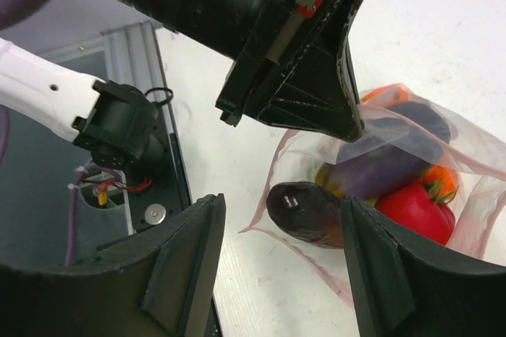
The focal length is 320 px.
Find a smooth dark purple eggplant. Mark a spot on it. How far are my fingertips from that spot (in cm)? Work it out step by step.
Where the fingertips would meet: pixel (281, 200), depth ≈ 14.9 cm
Smooth dark purple eggplant: pixel (302, 205), depth ≈ 21.9 cm
Ahead = object depth - fingertip depth = 21.9 - 14.9 = 7.0 cm
Right of the fingertips ≈ 1.3 cm
Down from the fingertips ≈ 1.2 cm
Distance = √(ahead² + right² + down²) = √(7.0² + 1.3² + 1.2²) = 7.2 cm
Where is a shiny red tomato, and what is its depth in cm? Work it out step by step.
Location: (407, 205)
Edge pixels: (392, 192), (452, 232)
Span in the image = √((452 - 392)² + (232 - 192)²) = 72 px
Real span ≈ 6.5 cm
Depth = focal length · real span / span in the image = 320 · 6.5 / 72 = 28.9 cm
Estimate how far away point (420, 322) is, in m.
0.064
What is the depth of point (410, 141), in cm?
22.7
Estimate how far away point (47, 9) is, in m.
0.515
